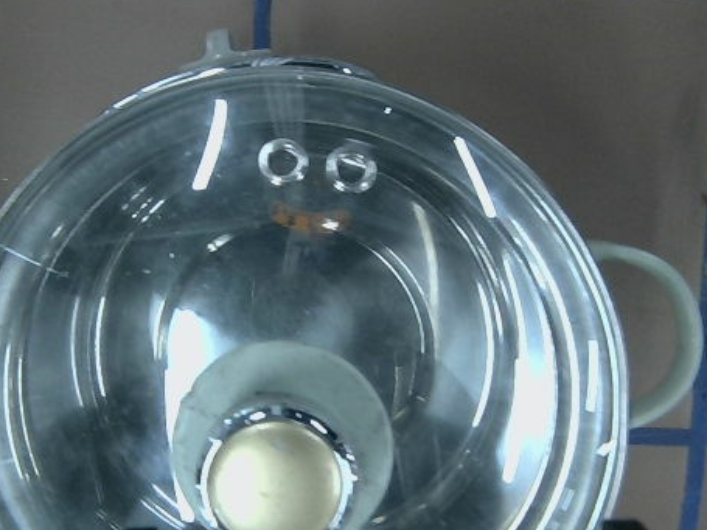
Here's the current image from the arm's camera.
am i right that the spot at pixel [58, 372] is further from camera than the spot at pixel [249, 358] yes
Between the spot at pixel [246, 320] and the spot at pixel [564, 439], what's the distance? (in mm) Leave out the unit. 148
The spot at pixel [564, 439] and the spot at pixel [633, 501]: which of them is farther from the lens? spot at pixel [633, 501]
